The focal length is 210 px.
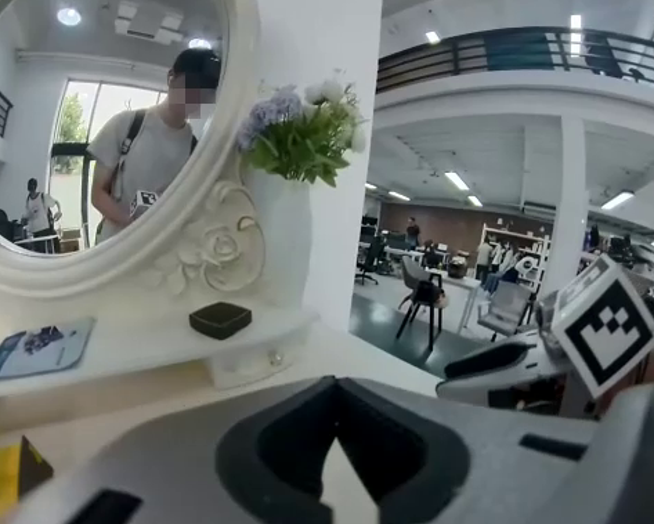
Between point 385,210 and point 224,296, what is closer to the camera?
point 224,296

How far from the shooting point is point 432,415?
58 millimetres

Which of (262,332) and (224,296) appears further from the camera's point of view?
(224,296)

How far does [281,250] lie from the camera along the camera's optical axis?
33.4 cm

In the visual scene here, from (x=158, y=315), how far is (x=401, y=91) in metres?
3.244

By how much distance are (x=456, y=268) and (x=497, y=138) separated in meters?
1.976

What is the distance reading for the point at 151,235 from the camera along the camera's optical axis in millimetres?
241

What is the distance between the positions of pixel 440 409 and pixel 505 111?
2761 millimetres

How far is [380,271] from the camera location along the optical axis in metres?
4.745

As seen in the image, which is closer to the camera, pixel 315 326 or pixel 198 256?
pixel 198 256

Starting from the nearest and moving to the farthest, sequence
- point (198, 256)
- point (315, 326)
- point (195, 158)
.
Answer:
1. point (195, 158)
2. point (198, 256)
3. point (315, 326)

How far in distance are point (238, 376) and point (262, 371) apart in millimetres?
35

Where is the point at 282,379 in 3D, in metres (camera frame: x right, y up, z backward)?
(-0.070, -0.182, -0.293)

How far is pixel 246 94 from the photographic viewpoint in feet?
0.930

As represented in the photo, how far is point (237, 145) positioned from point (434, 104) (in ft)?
9.158

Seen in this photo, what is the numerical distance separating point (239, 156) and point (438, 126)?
2987mm

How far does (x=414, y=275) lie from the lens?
1.825 meters

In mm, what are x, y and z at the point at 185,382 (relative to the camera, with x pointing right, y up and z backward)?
(-212, -175, -250)

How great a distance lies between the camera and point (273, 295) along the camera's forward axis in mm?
350

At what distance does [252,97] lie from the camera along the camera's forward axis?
0.956 feet

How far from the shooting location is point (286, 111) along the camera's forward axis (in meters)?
0.252

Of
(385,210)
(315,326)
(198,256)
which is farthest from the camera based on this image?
(385,210)

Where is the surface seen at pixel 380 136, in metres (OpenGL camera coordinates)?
(0.822, 1.984, -2.947)
